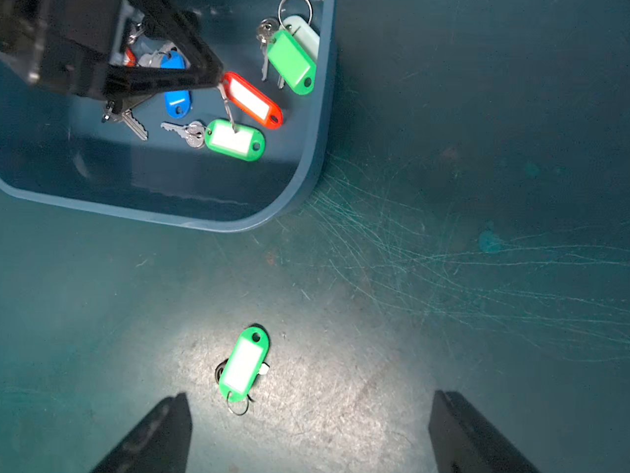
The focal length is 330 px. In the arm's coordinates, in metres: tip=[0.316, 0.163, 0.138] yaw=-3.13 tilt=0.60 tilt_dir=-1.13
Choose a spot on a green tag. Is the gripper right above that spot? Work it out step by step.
Green tag: pixel (252, 346)
Where the gripper would land: (364, 334)
Offset right in the image ≈ -0.078 m
Offset up in the image ≈ -0.011 m
Image right, in the arm's axes = (cos(yaw), sin(yaw)) = (cos(-3.13), sin(-3.13)) = (-1.000, -0.012)
Image up, in the arm's axes = (-sin(yaw), cos(yaw)) = (0.012, -1.000)
Move = offset right × image right + offset up × image up = -0.078 × (-1.000, -0.012) + (-0.011) × (0.012, -1.000) = (0.078, 0.012) m
Goal = tip + move = (0.316, 0.163) + (0.078, 0.012) = (0.394, 0.175) m
Length of the move = √(0.078² + 0.012²) = 0.079 m
Lined up (within 0.02 m)? 0.079 ≥ 0.02, so no
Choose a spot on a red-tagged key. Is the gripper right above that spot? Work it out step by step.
Red-tagged key: pixel (246, 94)
Where the gripper would land: (364, 334)
Offset right in the image ≈ -0.078 m
Offset up in the image ≈ 0.152 m
Image right, in the arm's axes = (cos(yaw), sin(yaw)) = (cos(-3.13), sin(-3.13)) = (-1.000, -0.012)
Image up, in the arm's axes = (-sin(yaw), cos(yaw)) = (0.012, -1.000)
Move = offset right × image right + offset up × image up = -0.078 × (-1.000, -0.012) + 0.152 × (0.012, -1.000) = (0.080, -0.151) m
Goal = tip + move = (0.316, 0.163) + (0.080, -0.151) = (0.396, 0.012) m
Length of the move = √(0.080² + (-0.151)²) = 0.171 m
Lined up (within 0.02 m)? 0.171 ≥ 0.02, so no
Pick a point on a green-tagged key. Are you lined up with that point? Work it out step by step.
Green-tagged key: pixel (239, 144)
Where the gripper would land: (364, 334)
Offset right in the image ≈ -0.089 m
Offset up in the image ≈ 0.124 m
Image right, in the arm's axes = (cos(yaw), sin(yaw)) = (cos(-3.13), sin(-3.13)) = (-1.000, -0.012)
Image up, in the arm's axes = (-sin(yaw), cos(yaw)) = (0.012, -1.000)
Move = offset right × image right + offset up × image up = -0.089 × (-1.000, -0.012) + 0.124 × (0.012, -1.000) = (0.090, -0.123) m
Goal = tip + move = (0.316, 0.163) + (0.090, -0.123) = (0.406, 0.040) m
Length of the move = √(0.090² + (-0.123)²) = 0.152 m
Lined up (within 0.02 m)? 0.152 ≥ 0.02, so no
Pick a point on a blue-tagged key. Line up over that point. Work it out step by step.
Blue-tagged key: pixel (180, 109)
Where the gripper would land: (364, 334)
Offset right in the image ≈ -0.142 m
Offset up in the image ≈ 0.156 m
Image right, in the arm's axes = (cos(yaw), sin(yaw)) = (cos(-3.13), sin(-3.13)) = (-1.000, -0.012)
Image up, in the arm's axes = (-sin(yaw), cos(yaw)) = (0.012, -1.000)
Move = offset right × image right + offset up × image up = -0.142 × (-1.000, -0.012) + 0.156 × (0.012, -1.000) = (0.144, -0.154) m
Goal = tip + move = (0.316, 0.163) + (0.144, -0.154) = (0.460, 0.009) m
Length of the move = √(0.144² + (-0.154)²) = 0.211 m
Already lined up (within 0.02 m)? 0.211 ≥ 0.02, so no
